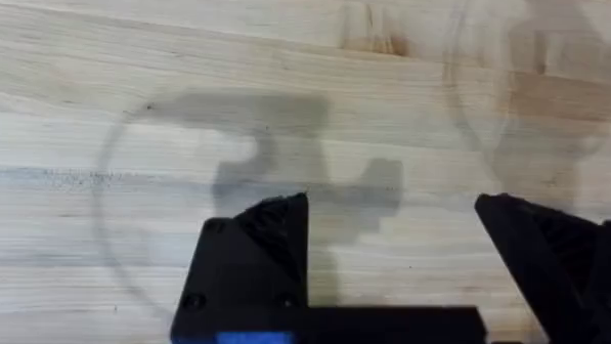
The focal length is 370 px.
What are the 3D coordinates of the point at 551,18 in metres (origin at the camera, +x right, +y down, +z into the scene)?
(0.271, -0.169, 0.410)

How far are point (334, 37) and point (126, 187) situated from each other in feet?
0.813

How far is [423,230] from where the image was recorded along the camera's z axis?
1.354 feet

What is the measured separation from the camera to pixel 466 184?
415mm

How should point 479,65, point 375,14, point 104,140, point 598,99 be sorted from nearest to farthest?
point 104,140 → point 375,14 → point 479,65 → point 598,99

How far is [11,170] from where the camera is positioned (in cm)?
33.5

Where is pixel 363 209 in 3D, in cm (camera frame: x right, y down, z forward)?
(6.2, 4.0, 39.8)

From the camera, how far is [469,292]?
43.2cm

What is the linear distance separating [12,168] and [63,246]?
0.269 ft

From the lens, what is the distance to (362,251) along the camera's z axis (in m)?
0.403

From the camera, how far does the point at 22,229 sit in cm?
34.2

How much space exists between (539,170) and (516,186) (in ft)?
0.114

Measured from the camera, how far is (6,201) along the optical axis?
0.337 metres

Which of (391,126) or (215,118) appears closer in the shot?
(215,118)

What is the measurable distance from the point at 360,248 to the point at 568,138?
10.85 inches

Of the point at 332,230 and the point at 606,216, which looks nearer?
the point at 332,230

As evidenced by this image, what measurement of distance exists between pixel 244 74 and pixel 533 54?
1.042ft

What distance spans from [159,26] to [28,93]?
0.128 meters

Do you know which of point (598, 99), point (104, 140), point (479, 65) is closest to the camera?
point (104, 140)

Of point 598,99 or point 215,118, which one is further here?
point 598,99

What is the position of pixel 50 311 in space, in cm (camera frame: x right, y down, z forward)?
(-24.2, 13.2, 35.4)

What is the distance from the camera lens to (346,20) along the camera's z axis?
372 mm

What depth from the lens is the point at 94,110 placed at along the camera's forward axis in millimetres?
341
